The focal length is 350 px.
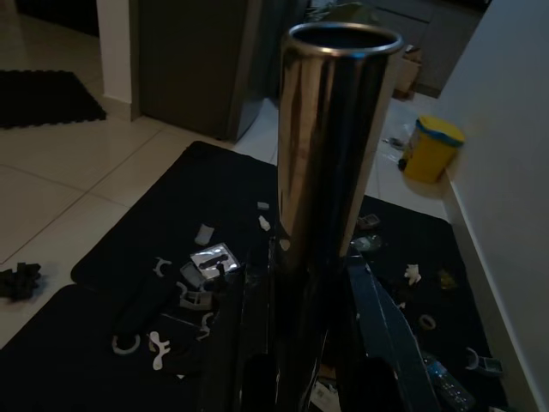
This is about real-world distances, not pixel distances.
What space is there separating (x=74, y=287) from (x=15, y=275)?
129mm

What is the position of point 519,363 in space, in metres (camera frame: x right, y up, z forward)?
(0.644, -0.420, 0.921)

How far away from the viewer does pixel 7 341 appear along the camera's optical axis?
767mm

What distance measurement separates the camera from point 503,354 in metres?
0.976

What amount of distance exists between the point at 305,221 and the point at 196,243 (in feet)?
3.473

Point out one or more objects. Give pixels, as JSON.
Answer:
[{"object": "shiny metal tube", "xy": [334, 147]}, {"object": "yellow lidded bin", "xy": [433, 148]}, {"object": "white wall", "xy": [505, 154]}, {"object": "black floor mat", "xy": [171, 231]}]

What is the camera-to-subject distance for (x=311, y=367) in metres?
0.097

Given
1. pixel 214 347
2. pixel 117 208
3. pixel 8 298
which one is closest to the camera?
pixel 214 347

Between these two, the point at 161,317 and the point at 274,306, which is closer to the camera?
the point at 274,306

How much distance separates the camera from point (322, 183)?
6.6 cm

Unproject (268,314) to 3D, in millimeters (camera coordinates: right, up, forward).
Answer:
(-2, -22, 69)

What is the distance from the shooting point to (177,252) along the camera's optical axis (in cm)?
104.4

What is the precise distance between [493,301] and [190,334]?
92.9cm

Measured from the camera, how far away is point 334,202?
0.221 ft

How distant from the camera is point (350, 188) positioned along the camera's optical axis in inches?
2.63

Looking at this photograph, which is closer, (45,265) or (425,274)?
(45,265)

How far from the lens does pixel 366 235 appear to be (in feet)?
4.290

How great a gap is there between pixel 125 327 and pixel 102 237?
33.7 centimetres
